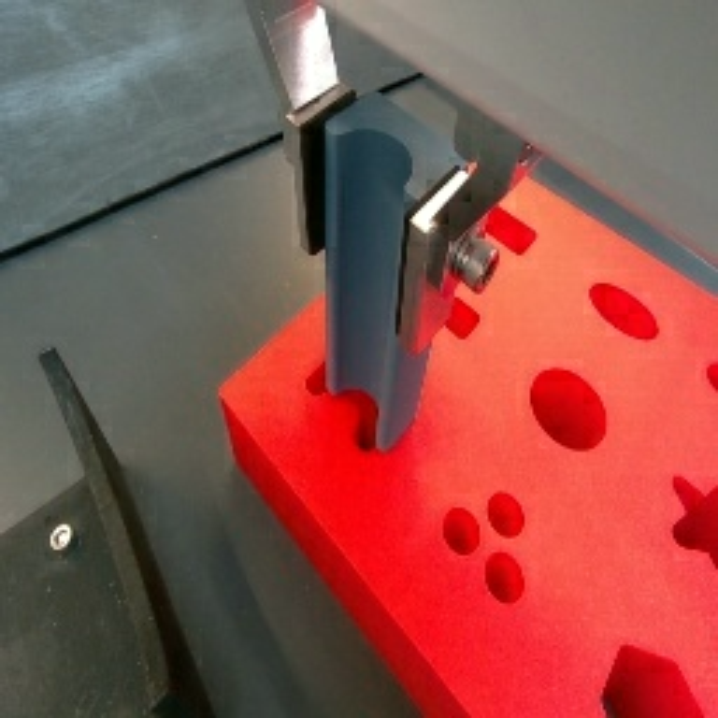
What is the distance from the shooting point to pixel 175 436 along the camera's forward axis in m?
0.247

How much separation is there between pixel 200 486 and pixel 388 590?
118mm

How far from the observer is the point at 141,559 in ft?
0.566

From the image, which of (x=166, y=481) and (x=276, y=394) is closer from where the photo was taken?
(x=276, y=394)

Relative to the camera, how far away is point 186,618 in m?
0.201

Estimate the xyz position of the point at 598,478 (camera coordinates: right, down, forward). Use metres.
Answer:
(0.108, 0.039, 0.189)

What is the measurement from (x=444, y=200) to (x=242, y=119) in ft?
1.055

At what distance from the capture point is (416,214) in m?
0.106

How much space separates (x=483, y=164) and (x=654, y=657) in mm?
151

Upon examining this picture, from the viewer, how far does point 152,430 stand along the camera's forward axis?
0.814 ft

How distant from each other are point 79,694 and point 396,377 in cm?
16.4

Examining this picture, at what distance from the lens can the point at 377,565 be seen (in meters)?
0.167

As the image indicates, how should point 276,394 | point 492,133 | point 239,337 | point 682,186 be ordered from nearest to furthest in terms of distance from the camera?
point 682,186 → point 492,133 → point 276,394 → point 239,337

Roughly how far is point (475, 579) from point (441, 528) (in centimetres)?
1.9

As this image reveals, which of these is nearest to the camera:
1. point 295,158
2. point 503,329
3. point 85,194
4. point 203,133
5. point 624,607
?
point 295,158

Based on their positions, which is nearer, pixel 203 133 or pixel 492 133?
pixel 492 133

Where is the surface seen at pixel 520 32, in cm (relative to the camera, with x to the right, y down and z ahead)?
(2.4, -3.5, 6.2)

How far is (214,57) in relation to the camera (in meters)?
0.368

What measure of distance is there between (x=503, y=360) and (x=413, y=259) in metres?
0.127

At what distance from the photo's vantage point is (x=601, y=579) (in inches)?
6.61

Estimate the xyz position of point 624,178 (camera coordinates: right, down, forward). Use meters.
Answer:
(0.037, -0.019, 0.059)

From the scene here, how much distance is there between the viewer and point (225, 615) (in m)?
0.203

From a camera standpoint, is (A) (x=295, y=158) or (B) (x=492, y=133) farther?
(A) (x=295, y=158)
